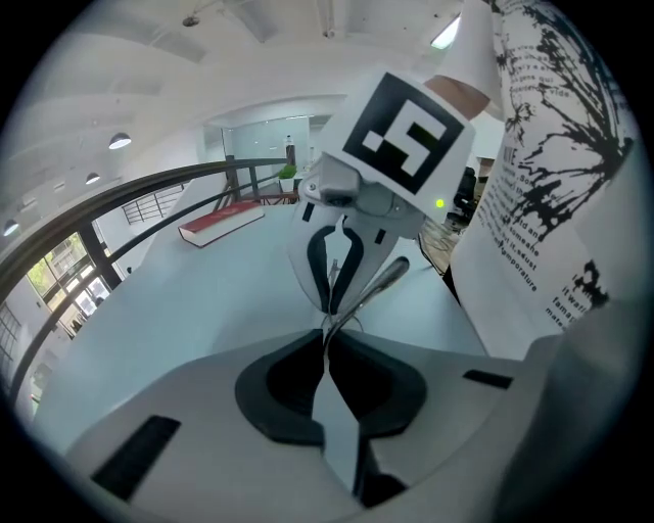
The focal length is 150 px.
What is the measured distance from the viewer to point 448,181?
0.229 ft

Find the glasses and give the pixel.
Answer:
[383,281]

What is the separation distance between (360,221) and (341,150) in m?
0.06

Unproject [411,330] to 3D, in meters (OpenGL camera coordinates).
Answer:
(0.115, -0.098, -0.178)

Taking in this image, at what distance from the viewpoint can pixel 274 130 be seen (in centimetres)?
386.9

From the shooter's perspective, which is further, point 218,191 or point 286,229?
point 218,191

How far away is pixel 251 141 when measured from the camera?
3.90m

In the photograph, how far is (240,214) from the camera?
0.48 m

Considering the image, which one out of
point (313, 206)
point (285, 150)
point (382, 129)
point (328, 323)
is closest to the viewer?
point (382, 129)

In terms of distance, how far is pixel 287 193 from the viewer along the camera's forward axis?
1.04m

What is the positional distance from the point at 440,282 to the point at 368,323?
0.584ft

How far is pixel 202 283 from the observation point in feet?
0.85

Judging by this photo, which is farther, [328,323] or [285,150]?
[285,150]

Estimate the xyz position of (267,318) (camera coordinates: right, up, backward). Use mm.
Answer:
(-83, -88, -203)

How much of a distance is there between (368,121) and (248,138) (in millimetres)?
5786

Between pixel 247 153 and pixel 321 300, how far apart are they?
5725 mm

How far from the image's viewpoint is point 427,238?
2176 mm

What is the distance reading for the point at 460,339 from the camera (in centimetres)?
15.4
